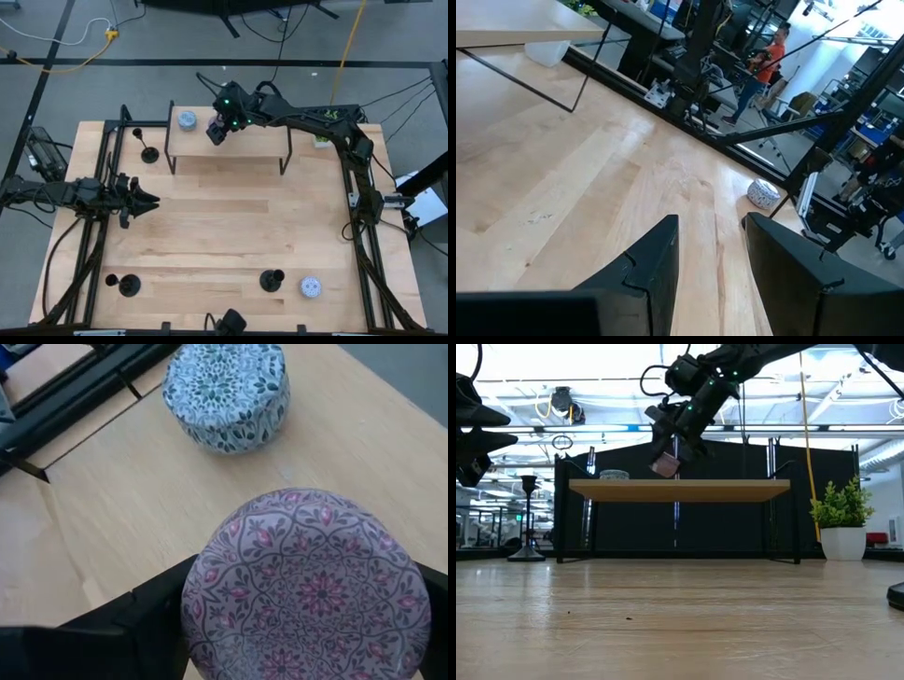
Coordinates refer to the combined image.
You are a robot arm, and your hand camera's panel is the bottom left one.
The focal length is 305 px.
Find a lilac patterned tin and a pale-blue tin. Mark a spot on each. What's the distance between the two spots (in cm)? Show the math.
Lilac patterned tin: at (304, 587), depth ≈ 7.3 cm
Pale-blue tin: at (227, 391), depth ≈ 13.3 cm
Gap across the image ≈ 7.6 cm
Depth gap = 13.3 - 7.3 = 6.0 cm
Total distance = √(gap across the image² + depth gap²) = √(7.6² + 6.0²) = 9.7 cm
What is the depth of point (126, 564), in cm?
16.0
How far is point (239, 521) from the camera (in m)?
0.076
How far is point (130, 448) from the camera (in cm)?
18.3
